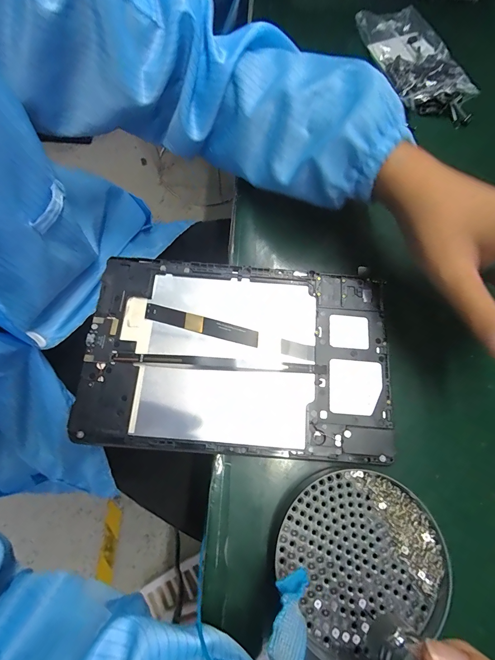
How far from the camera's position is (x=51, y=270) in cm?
28.3

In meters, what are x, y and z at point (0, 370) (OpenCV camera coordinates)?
(-0.208, 0.034, 0.265)

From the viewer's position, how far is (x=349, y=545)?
22.1 cm

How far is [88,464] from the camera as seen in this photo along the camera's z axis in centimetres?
40.5

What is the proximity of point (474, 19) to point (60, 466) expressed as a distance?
830 millimetres

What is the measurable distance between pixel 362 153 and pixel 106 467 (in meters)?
0.44

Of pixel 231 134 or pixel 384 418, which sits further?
pixel 231 134

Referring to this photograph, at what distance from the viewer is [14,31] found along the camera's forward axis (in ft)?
0.62

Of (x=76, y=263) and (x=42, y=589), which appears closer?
(x=42, y=589)

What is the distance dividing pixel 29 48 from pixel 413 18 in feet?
1.40

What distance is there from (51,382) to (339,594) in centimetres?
31.3

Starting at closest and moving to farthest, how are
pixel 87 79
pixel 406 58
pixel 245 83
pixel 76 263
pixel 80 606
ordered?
1. pixel 80 606
2. pixel 87 79
3. pixel 245 83
4. pixel 76 263
5. pixel 406 58

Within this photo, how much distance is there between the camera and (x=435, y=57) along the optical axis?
1.196 ft

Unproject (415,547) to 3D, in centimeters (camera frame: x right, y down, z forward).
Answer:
(11.6, 15.1, 21.9)

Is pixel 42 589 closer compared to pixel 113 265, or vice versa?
pixel 42 589

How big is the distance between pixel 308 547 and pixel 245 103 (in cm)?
33.7

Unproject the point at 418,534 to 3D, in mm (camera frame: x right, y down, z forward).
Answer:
(119, 143, 220)

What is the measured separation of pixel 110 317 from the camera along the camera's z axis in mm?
259

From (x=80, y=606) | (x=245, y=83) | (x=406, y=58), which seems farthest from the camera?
(x=406, y=58)

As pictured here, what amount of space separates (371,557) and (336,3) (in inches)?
24.03

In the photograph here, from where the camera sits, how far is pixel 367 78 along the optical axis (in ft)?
0.71

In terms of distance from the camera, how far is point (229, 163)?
29.7cm

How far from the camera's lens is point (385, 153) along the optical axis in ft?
0.70
